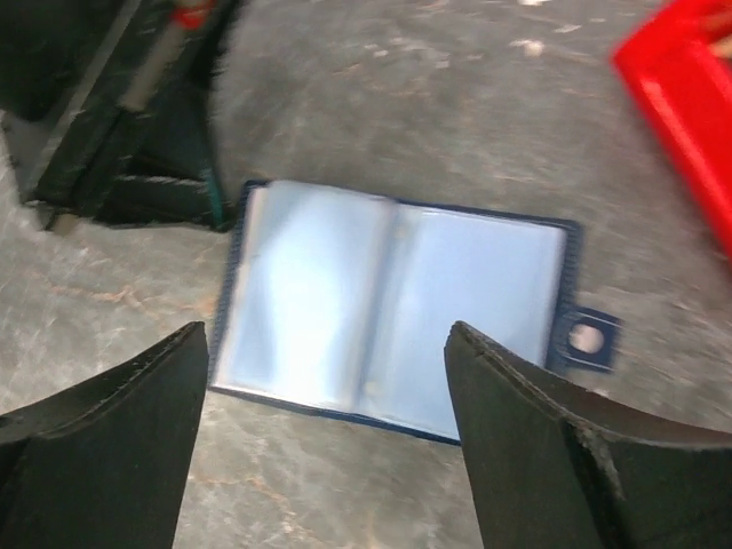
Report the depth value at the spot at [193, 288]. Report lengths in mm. 241 mm.
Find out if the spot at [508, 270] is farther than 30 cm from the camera No.
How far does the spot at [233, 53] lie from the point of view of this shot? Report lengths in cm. 25.7 cm.
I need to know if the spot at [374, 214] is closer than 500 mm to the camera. Yes.
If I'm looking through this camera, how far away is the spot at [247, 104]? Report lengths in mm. 252 mm.
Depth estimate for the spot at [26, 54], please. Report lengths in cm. 12.4 cm.
